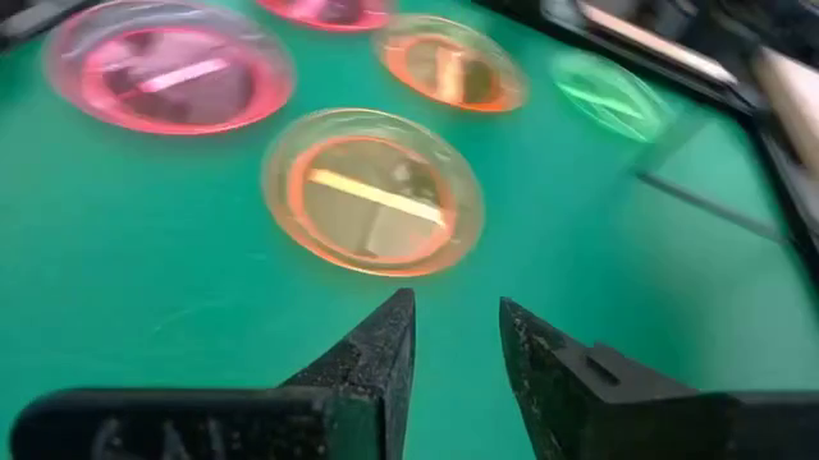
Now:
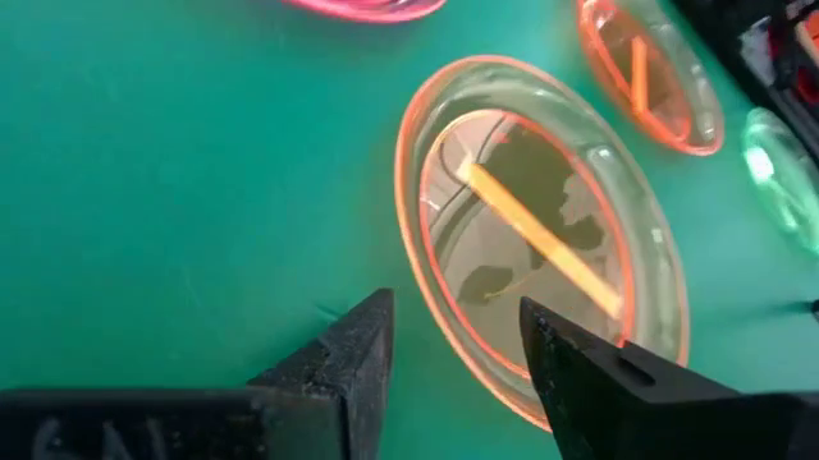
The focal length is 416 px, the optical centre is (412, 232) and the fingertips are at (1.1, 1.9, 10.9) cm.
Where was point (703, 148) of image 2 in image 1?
[514, 103]
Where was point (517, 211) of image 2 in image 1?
[360, 186]
